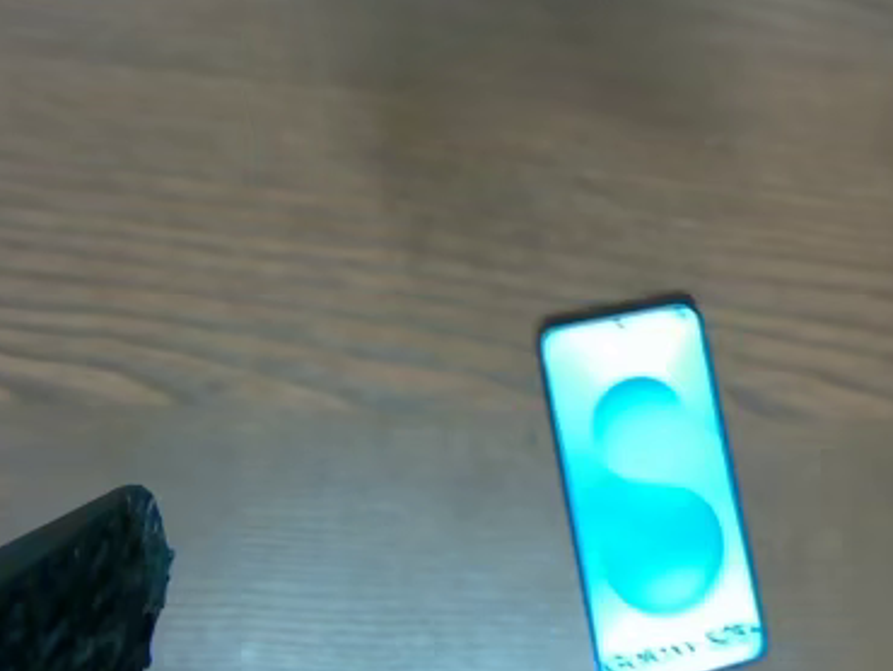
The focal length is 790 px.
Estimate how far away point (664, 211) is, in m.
0.366
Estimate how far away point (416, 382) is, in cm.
33.7
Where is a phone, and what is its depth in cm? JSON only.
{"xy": [660, 541], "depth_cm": 33.5}
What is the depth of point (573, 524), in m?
0.336
